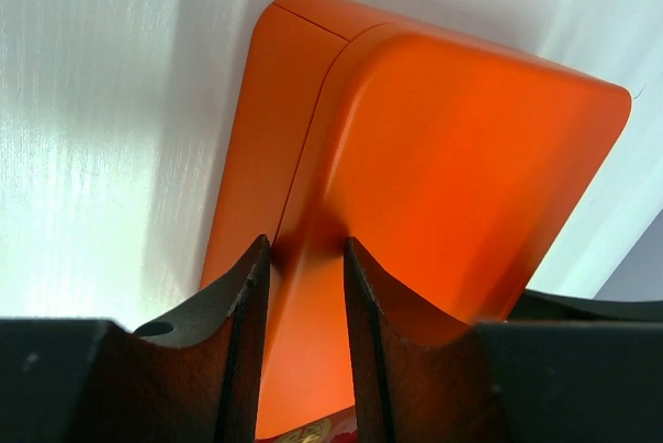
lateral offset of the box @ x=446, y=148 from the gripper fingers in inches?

right: 1.9 inches

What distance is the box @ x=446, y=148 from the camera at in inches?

approx. 5.7 inches

